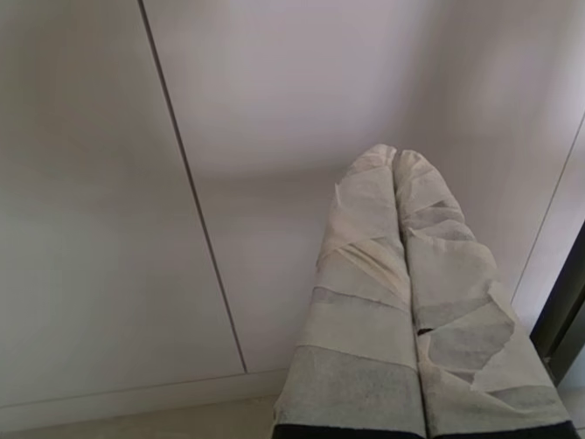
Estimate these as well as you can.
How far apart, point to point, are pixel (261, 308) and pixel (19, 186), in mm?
Roughly 381 mm
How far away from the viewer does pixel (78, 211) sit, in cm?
Roughly 67.3 cm
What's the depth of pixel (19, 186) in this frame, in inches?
Roughly 24.9 in
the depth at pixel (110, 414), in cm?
Roughly 109.2 cm
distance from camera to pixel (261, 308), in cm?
Roughly 87.5 cm
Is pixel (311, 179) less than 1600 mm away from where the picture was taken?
Yes
